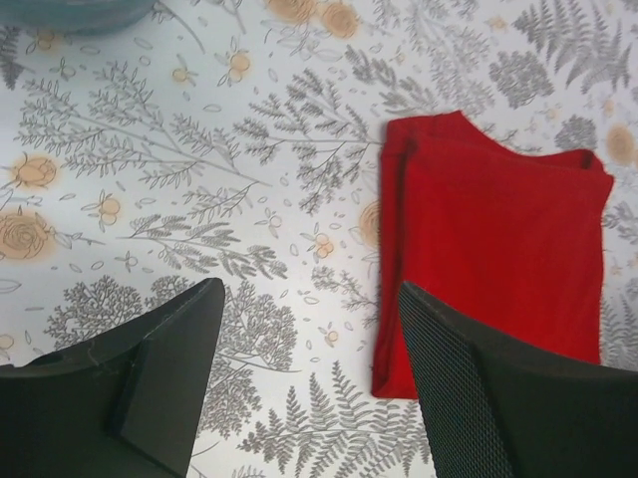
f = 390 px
<question>Distance of the spot at pixel column 68, row 183 from the lens? A rough figure will do.</question>
<answer>236 millimetres.</answer>
<question>40 millimetres — is the spot at pixel column 443, row 389 closer than that to the camera? (yes/no)</question>
<answer>No.</answer>
<question>Please tell me the depth of the spot at pixel column 197, row 361 as seen from the camera. A rough figure will do.</question>
<answer>119 millimetres.</answer>
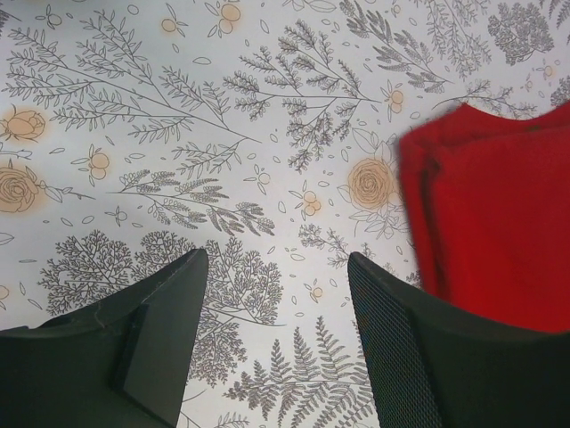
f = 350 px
<question>Distance of the spot at pixel column 155, row 70 from the lens? A rough figure will do.</question>
<answer>223 millimetres.</answer>
<question>130 millimetres — is the spot at pixel column 505, row 407 closer than that to the camera? (yes/no)</question>
<answer>Yes.</answer>
<question>Please tell me the depth of the spot at pixel column 346, row 111 as seen from the camera. A rough figure will do.</question>
<answer>261 millimetres.</answer>
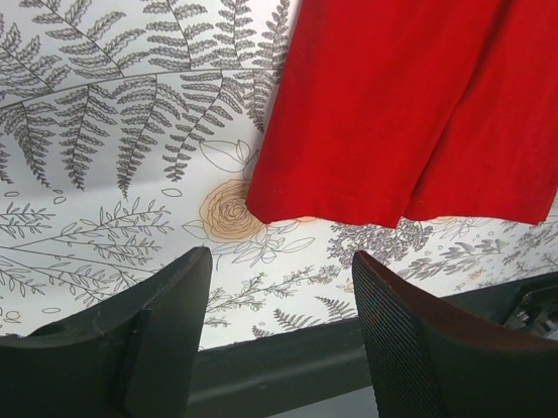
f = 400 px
<question>Distance of the spot at pixel column 452, row 60 from the lens? A rough figure will do.</question>
<answer>183 millimetres.</answer>
<question>98 millimetres — is the spot at pixel column 253, row 120 closer than that to the camera? (yes/no)</question>
<answer>No.</answer>
<question>Please tell me the depth of the spot at pixel column 385, row 150 as seen from the camera. A rough figure will do.</question>
<answer>202 millimetres.</answer>
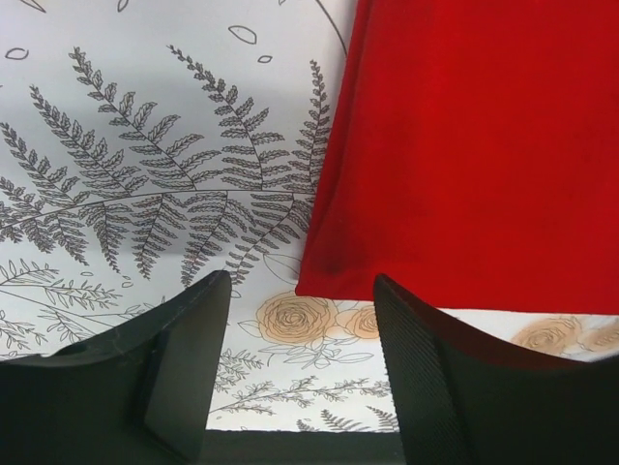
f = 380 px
<question>Distance of the spot at pixel column 144, row 304 from the lens? A rough figure will do.</question>
<answer>176 millimetres.</answer>
<question>100 millimetres — is the spot at pixel column 257, row 342 closer than that to the camera? (yes/no)</question>
<answer>No.</answer>
<question>Please tell me the depth of the spot at pixel column 549, row 216 as seen from the camera. A rough figure will do.</question>
<answer>153 millimetres.</answer>
